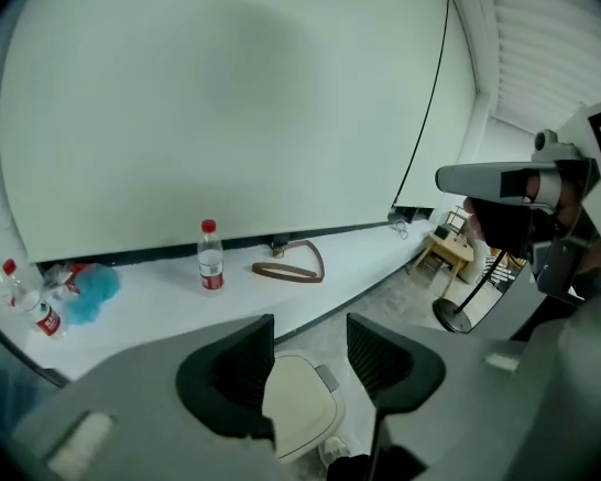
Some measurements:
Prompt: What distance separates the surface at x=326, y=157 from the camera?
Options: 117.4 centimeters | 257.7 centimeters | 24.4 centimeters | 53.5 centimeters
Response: 53.5 centimeters

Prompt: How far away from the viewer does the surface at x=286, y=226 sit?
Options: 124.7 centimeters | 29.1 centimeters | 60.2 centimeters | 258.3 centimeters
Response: 60.2 centimeters

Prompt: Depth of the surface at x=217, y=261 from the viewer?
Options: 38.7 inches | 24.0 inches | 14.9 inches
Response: 14.9 inches

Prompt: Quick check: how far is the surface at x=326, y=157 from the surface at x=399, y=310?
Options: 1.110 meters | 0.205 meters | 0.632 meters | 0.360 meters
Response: 1.110 meters

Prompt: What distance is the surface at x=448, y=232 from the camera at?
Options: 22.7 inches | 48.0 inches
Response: 48.0 inches

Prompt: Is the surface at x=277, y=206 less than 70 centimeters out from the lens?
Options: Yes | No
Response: Yes

